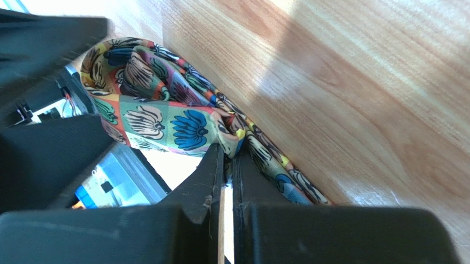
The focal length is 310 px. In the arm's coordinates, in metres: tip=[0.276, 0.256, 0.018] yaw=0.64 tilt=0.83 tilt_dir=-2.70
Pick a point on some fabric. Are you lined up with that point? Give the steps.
Fabric: at (165, 111)
Spot straight below the gripper: (242, 144)
Error right in the picture ≈ -0.021 m
Error up in the picture ≈ 0.024 m
Picture right, in the arm's axes = (cos(yaw), sin(yaw)) = (cos(0.64), sin(0.64)) = (0.802, 0.597)
Picture up, in the arm's axes = (-sin(yaw), cos(yaw)) = (-0.597, 0.802)
Move = error right × picture right + error up × picture up = -0.021 × (0.802, 0.597) + 0.024 × (-0.597, 0.802) = (-0.031, 0.007) m
Goal = tip + move = (0.276, 0.256) + (-0.031, 0.007) = (0.245, 0.263) m
Distance to move = √((-0.031)² + 0.007²) = 0.032 m
Lined up (within 0.02 m)? 0.032 ≥ 0.02, so no
